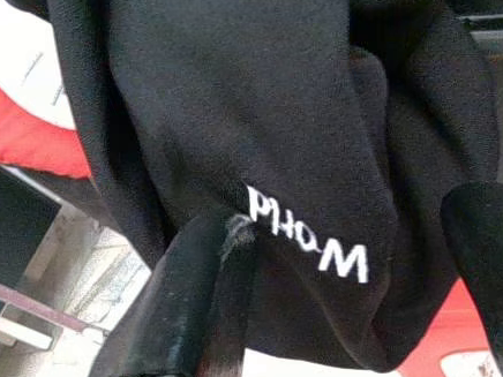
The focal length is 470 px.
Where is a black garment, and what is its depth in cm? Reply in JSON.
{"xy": [337, 100], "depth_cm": 8.3}
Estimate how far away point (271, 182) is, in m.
0.10
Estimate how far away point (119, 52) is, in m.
0.11
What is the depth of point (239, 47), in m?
0.09
